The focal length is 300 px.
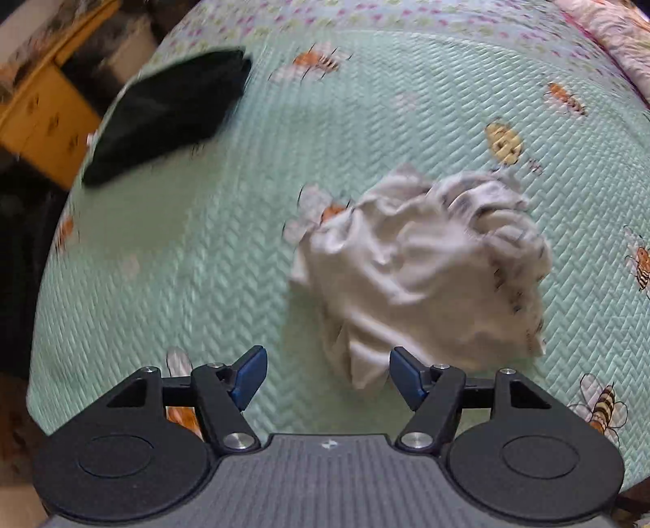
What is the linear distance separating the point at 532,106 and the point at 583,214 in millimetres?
261

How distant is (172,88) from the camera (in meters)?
0.449

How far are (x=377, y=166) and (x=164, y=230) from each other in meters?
0.353

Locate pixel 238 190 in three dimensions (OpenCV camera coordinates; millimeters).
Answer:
(-141, -139, 443)

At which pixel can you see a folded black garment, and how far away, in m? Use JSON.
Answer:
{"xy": [170, 109], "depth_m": 0.426}

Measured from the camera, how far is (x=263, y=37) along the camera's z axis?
581mm

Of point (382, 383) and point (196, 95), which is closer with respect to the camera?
point (382, 383)

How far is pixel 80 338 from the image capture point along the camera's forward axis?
40.1cm

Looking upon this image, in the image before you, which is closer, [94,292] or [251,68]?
[94,292]

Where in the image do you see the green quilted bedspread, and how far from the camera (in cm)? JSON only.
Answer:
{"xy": [202, 243], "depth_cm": 42.4}

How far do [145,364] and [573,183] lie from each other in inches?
30.57

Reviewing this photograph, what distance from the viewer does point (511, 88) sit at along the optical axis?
470 mm

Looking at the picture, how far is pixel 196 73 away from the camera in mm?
445

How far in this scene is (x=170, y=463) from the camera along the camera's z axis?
5.2 cm

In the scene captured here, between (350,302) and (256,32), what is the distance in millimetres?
762

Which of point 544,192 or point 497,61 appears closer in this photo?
point 544,192

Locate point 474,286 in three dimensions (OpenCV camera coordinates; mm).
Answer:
(174, 7, 335)

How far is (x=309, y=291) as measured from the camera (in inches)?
15.30

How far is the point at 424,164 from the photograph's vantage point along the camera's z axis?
0.428 metres
